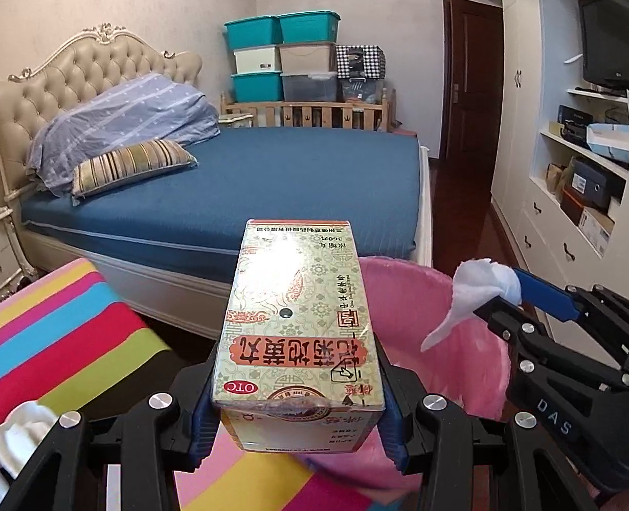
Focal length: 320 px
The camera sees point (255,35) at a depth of 2.664 meters.
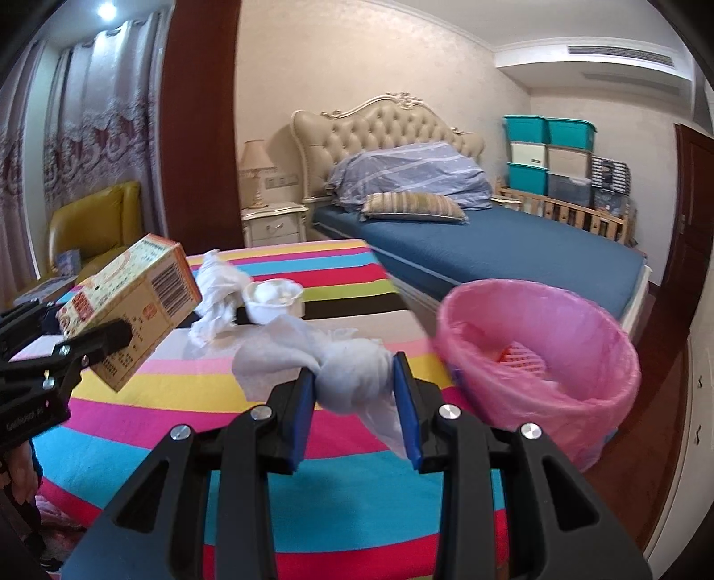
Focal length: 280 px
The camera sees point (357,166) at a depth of 1.673 meters.
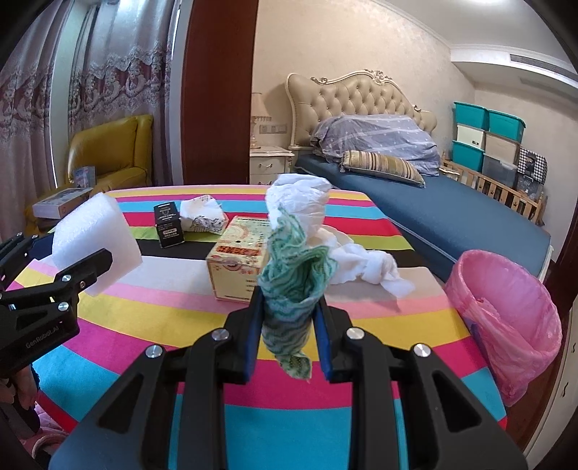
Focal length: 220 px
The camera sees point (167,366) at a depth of 0.060 meters.
